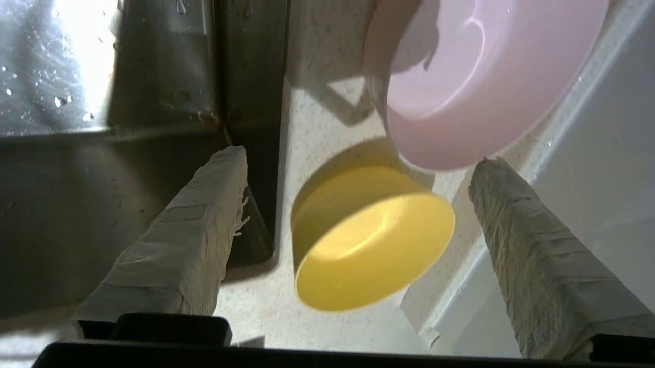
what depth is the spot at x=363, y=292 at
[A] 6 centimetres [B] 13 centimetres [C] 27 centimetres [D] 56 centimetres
[C] 27 centimetres
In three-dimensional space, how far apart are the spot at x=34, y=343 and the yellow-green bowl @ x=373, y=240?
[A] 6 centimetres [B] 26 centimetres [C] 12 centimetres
[B] 26 centimetres
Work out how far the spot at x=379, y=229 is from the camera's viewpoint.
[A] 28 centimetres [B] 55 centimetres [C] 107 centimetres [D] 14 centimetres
[A] 28 centimetres
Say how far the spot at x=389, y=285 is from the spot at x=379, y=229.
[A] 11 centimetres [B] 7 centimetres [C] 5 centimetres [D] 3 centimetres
[C] 5 centimetres
